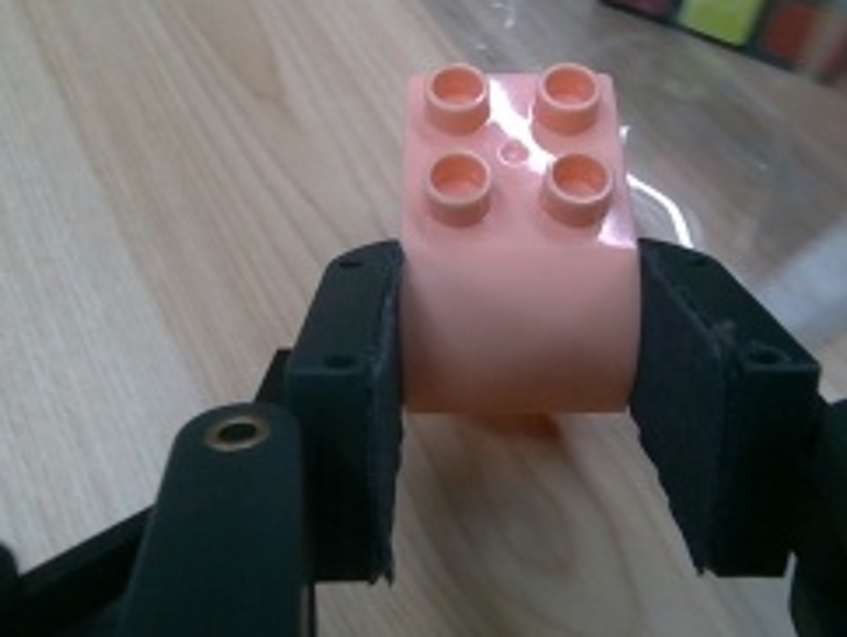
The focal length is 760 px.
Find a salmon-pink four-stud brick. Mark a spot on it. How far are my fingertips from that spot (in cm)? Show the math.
Where the fingertips would meet: at (514, 293), depth ≈ 11.2 cm
Salmon-pink four-stud brick: at (519, 299), depth ≈ 8.5 cm
Forward = object depth - fingertip depth = 8.5 - 11.2 = -2.7 cm
Right of the fingertips ≈ -0.2 cm
Down from the fingertips ≈ -0.1 cm
Total distance = √(forward² + right² + down²) = √((-2.7)² + (-0.2)² + (-0.1)²) = 2.7 cm
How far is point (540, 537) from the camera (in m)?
0.114
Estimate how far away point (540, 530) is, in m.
0.115
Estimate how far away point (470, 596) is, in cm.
11.0
